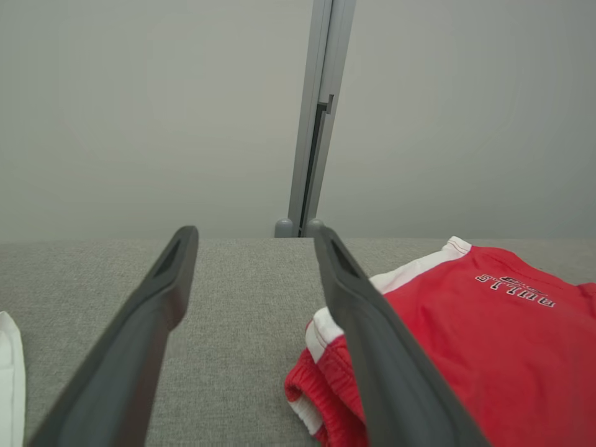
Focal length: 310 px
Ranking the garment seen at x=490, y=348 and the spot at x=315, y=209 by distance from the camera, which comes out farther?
spot at x=315, y=209
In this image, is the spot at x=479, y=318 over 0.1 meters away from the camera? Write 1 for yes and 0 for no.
1
